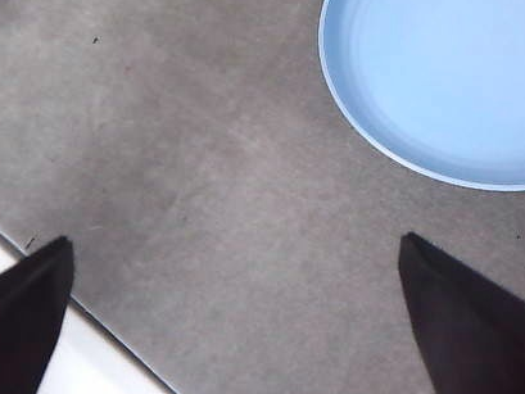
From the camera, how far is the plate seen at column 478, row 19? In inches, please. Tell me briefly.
About 13.9 inches.
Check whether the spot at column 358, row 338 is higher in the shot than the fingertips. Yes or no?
No.
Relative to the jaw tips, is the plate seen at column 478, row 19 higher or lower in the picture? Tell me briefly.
In the picture, the plate seen at column 478, row 19 appears higher than the jaw tips.
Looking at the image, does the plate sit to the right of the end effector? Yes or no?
Yes.
